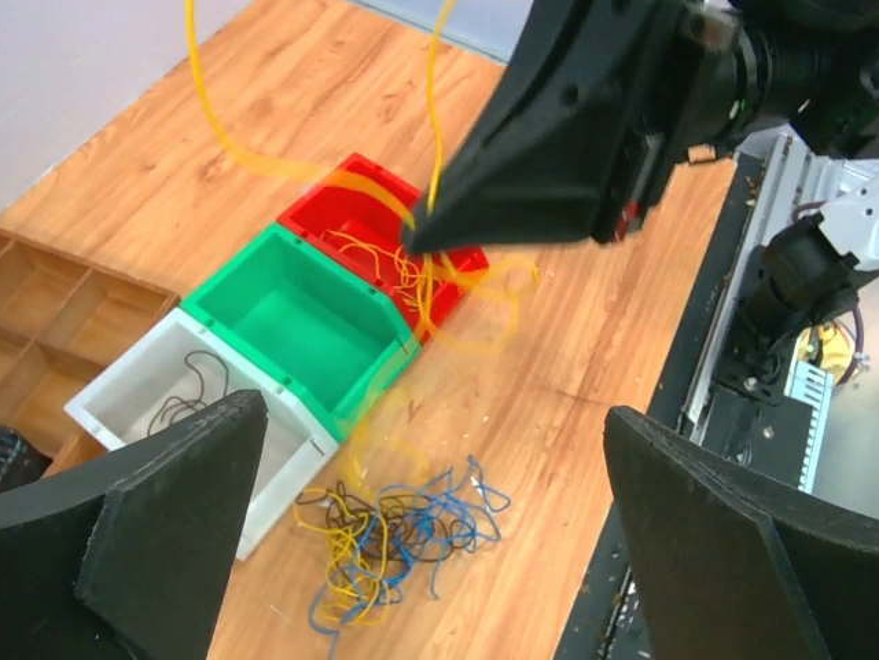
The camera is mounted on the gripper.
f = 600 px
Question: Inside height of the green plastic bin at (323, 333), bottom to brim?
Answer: Around 7.7 cm

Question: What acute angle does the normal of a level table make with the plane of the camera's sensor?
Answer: Around 61°

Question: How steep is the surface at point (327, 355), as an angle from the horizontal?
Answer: Around 0°

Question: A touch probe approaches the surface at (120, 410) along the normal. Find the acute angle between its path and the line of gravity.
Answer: Around 86°

